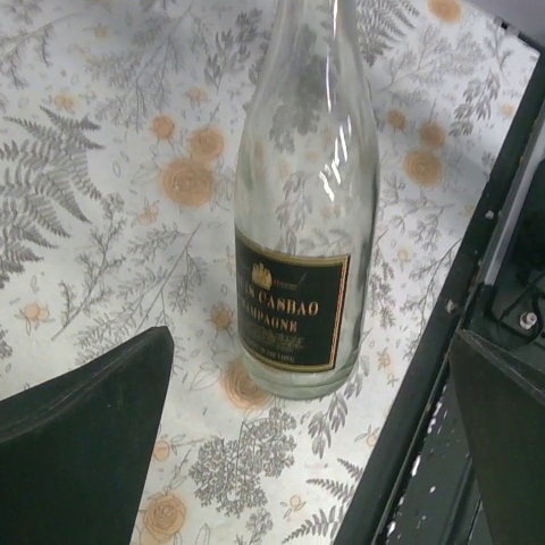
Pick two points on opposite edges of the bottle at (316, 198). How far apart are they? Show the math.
Actual span ≈ 7.4 cm
Opposite edges: (235, 194), (375, 202)
Apparent span = √((375 − 235)² + (202 − 194)²) = 140 px
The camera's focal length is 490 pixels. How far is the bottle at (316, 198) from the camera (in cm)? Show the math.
Depth = focal length × actual span ÷ apparent span = 490 × 7.4 ÷ 140 = 25.9 cm
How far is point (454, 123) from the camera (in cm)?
50.0
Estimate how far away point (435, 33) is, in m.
0.53
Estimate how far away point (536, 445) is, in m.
0.09
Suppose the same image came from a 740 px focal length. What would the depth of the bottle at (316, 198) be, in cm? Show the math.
Depth = focal length × actual span ÷ apparent span = 740 × 7.4 ÷ 140 = 39.1 cm
